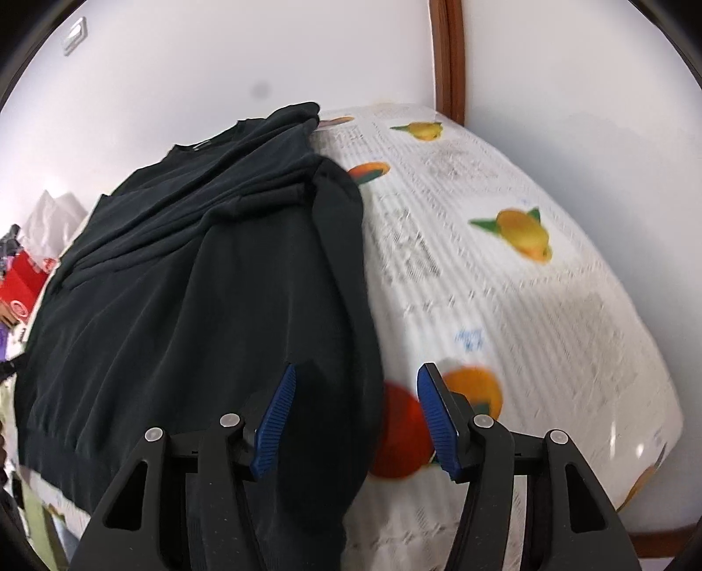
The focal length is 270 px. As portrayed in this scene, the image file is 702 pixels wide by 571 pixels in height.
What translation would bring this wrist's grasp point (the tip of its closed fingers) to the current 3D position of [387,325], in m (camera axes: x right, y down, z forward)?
(0.018, -0.022, 0.027)

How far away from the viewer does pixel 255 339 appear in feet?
0.478

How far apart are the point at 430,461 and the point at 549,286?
14.6 cm

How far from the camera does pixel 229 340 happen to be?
0.482 ft

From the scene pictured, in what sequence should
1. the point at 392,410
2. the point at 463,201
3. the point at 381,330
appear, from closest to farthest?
the point at 392,410 → the point at 381,330 → the point at 463,201

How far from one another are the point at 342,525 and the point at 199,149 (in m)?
0.592

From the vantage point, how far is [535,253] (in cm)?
17.9

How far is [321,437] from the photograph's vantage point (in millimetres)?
110

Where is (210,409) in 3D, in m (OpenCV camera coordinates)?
(-0.078, 0.059, 0.123)

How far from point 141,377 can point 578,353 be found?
11.09 inches

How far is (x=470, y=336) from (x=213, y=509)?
5.74 inches

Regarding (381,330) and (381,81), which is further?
(381,81)

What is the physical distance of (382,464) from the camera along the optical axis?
11.0 cm

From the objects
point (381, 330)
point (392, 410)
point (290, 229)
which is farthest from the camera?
point (290, 229)

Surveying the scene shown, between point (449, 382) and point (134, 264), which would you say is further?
point (134, 264)

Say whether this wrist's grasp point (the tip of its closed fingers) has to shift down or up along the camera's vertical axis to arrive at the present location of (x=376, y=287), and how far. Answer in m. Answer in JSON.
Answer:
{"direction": "up", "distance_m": 0.044}

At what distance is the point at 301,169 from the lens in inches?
9.12

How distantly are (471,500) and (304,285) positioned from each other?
0.135m

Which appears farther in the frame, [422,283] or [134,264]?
[134,264]

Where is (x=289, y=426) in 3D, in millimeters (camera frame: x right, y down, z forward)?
(-29, 57, 111)

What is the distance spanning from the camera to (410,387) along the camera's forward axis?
132mm

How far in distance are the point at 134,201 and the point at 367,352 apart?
44.7 cm

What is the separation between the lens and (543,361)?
128mm

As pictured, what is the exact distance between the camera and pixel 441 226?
0.674 ft

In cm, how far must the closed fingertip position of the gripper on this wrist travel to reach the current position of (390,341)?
3.1

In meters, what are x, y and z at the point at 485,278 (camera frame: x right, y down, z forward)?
(0.089, -0.014, 0.169)

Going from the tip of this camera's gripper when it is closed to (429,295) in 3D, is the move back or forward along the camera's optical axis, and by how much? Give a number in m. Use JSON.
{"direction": "forward", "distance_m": 0.036}
